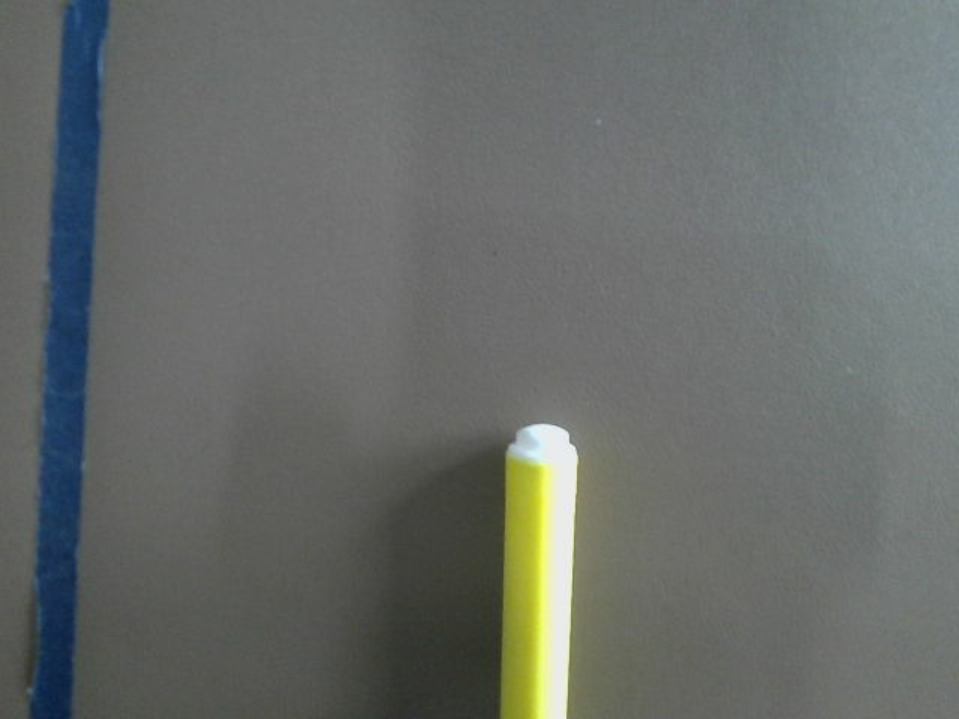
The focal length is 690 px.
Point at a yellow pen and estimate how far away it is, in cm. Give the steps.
Location: (541, 457)
Opposite edges: (503, 570), (571, 572)
Size in pixels = sqrt((571 - 503)^2 + (572 - 570)^2) = 68 px
True size: about 1.5 cm
Distance = focal length * true size / size in pixels = 690 * 1.5 / 68 = 15.2 cm
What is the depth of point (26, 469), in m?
0.16
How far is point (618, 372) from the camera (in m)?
0.16
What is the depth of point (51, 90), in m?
0.15
